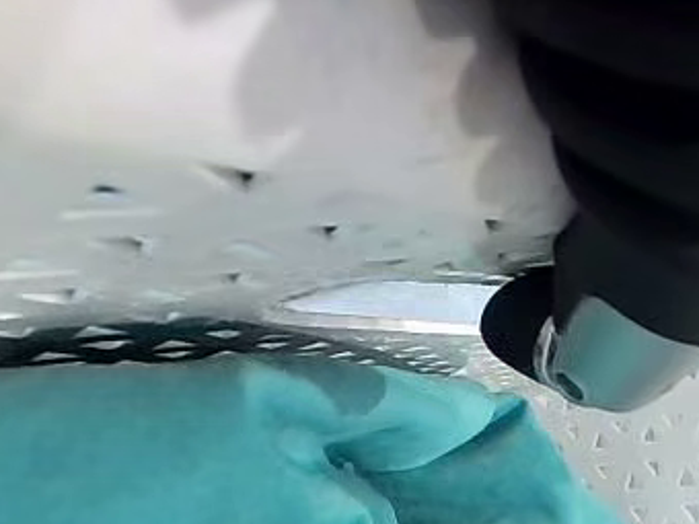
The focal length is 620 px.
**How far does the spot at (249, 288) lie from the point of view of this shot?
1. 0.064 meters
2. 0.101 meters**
2

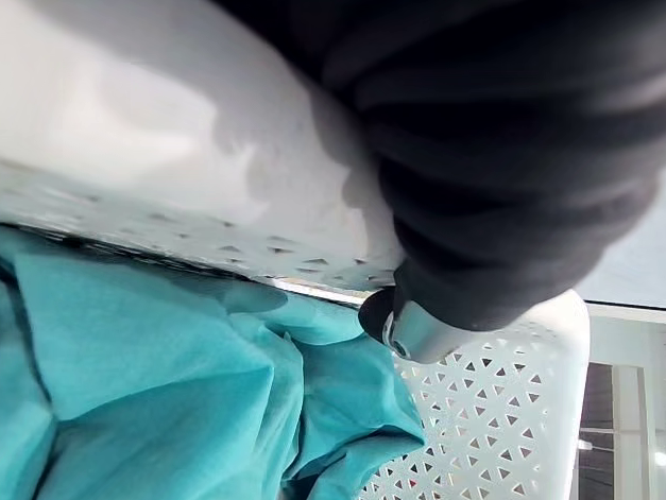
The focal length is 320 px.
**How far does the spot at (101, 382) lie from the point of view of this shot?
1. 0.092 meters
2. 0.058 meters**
1

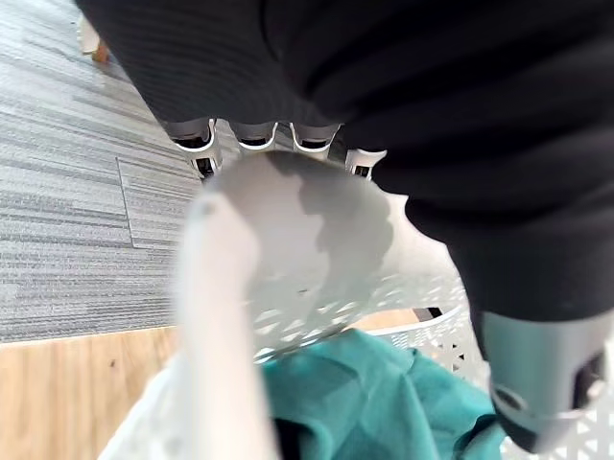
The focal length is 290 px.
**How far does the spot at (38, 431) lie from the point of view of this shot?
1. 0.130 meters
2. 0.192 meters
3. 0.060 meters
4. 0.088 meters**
4

